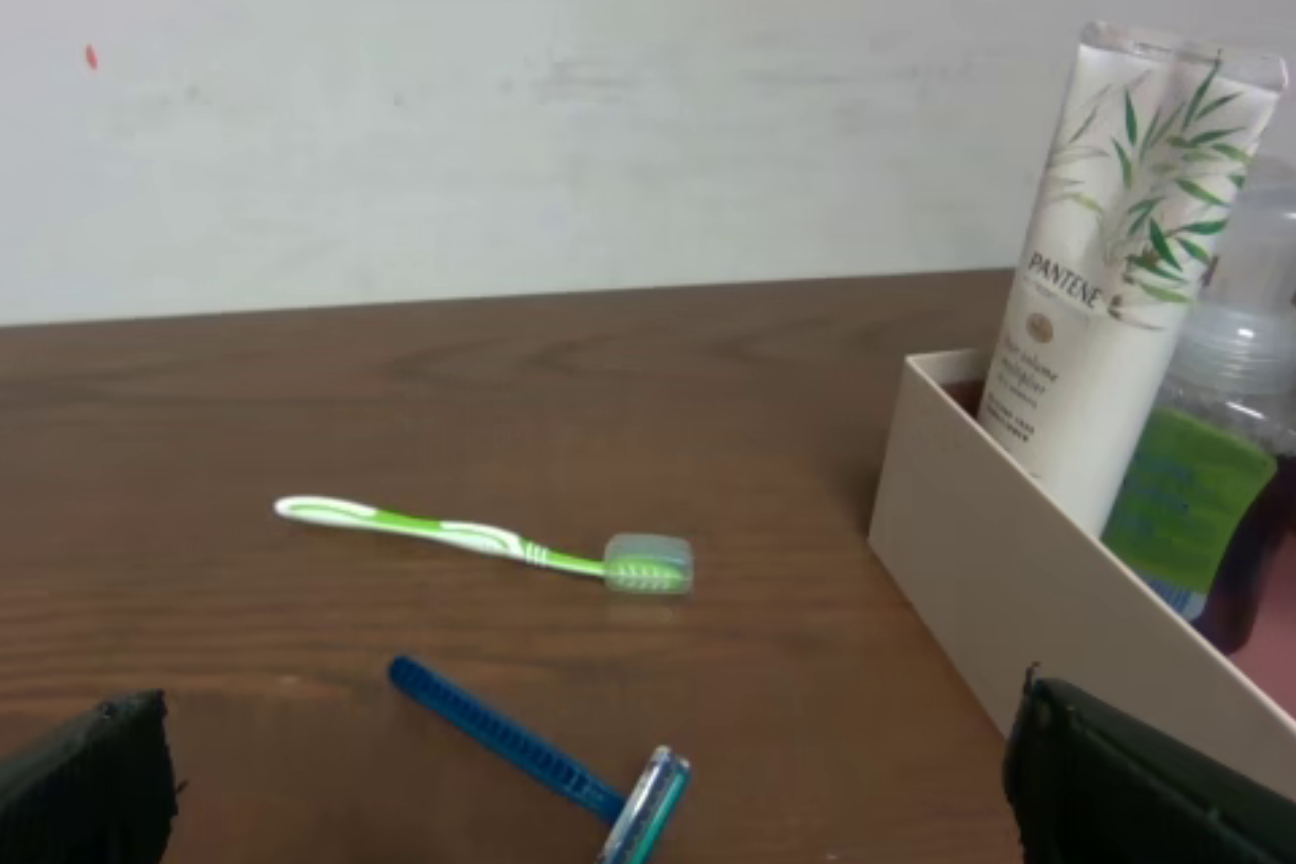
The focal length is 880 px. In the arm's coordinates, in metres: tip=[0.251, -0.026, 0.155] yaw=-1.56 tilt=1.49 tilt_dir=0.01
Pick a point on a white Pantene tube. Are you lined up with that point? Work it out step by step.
White Pantene tube: pixel (1170, 98)
Going straight down, the gripper lands: below the picture
Offset right in the picture ≈ 0.161 m
Offset up in the picture ≈ 0.181 m
Picture right, in the arm's axes = (cos(yaw), sin(yaw)) = (cos(-1.56), sin(-1.56)) = (0.011, -1.000)
Picture up, in the arm's axes = (-sin(yaw), cos(yaw)) = (1.000, 0.011)
Move = offset right · picture right + offset up · picture up = 0.161 · (0.011, -1.000) + 0.181 · (1.000, 0.011) = (0.183, -0.159) m
Goal = tip + move = (0.251, -0.026) + (0.183, -0.159) = (0.434, -0.185) m
Distance to move = √(0.183² + (-0.159)²) = 0.242 m
Lined up (within 0.02 m)? 0.242 ≥ 0.02, so no
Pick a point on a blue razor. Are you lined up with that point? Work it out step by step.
Blue razor: pixel (635, 814)
Going straight down, the gripper lands: below the picture
Offset right in the picture ≈ 0.021 m
Offset up in the picture ≈ 0.098 m
Picture right, in the arm's axes = (cos(yaw), sin(yaw)) = (cos(-1.56), sin(-1.56)) = (0.011, -1.000)
Picture up, in the arm's axes = (-sin(yaw), cos(yaw)) = (1.000, 0.011)
Move = offset right · picture right + offset up · picture up = 0.021 · (0.011, -1.000) + 0.098 · (1.000, 0.011) = (0.098, -0.020) m
Goal = tip + move = (0.251, -0.026) + (0.098, -0.020) = (0.349, -0.046) m
Distance to move = √(0.098² + (-0.020)²) = 0.100 m
Lined up (within 0.02 m)? 0.100 ≥ 0.02, so no
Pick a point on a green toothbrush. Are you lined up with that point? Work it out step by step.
Green toothbrush: pixel (649, 562)
Going straight down, the gripper lands: below the picture
Offset right in the picture ≈ 0.032 m
Offset up in the picture ≈ 0.211 m
Picture right, in the arm's axes = (cos(yaw), sin(yaw)) = (cos(-1.56), sin(-1.56)) = (0.011, -1.000)
Picture up, in the arm's axes = (-sin(yaw), cos(yaw)) = (1.000, 0.011)
Move = offset right · picture right + offset up · picture up = 0.032 · (0.011, -1.000) + 0.211 · (1.000, 0.011) = (0.211, -0.030) m
Goal = tip + move = (0.251, -0.026) + (0.211, -0.030) = (0.462, -0.056) m
Distance to move = √(0.211² + (-0.030)²) = 0.213 m
Lined up (within 0.02 m)? 0.213 ≥ 0.02, so no
